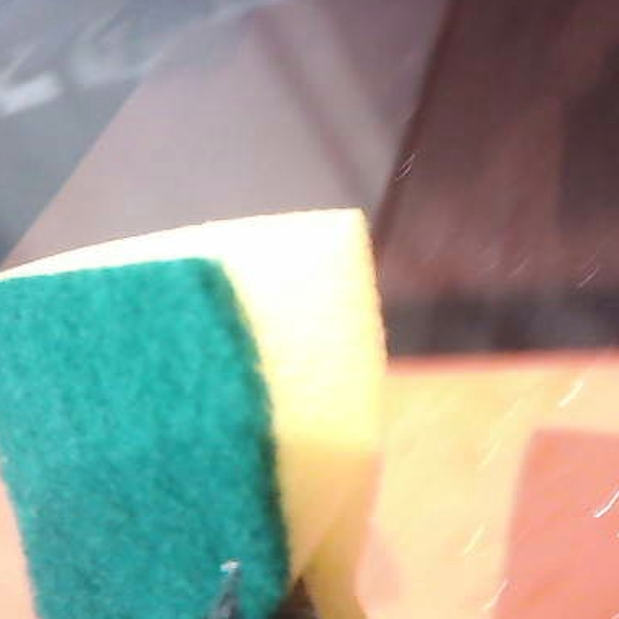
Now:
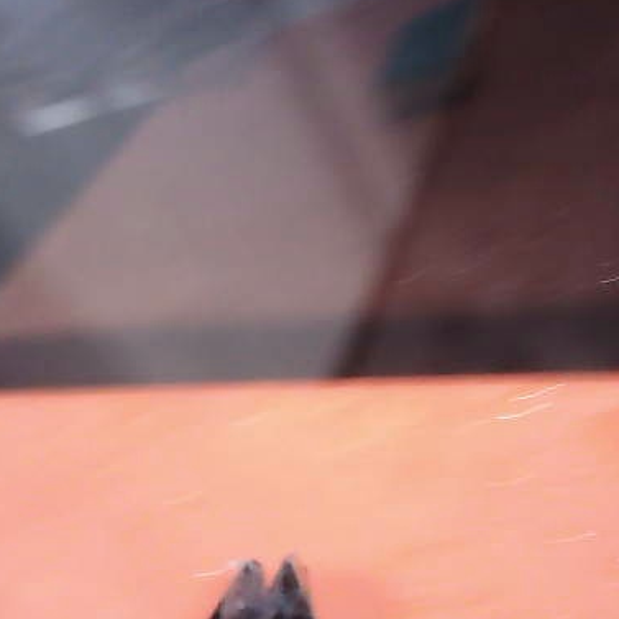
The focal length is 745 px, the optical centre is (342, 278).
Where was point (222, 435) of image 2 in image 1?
hidden
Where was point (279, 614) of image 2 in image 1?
on the gripper
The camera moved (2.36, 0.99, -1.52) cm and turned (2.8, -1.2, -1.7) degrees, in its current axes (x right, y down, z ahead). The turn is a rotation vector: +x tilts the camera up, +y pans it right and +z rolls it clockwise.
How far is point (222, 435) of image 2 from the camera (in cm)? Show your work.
Same point in image 1: hidden, so can't triangulate
Depth ≈ 40.4 cm
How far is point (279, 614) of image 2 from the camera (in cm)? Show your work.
Same point in image 1: it moves with the camera, so can't triangulate
Depth ≈ 8.3 cm
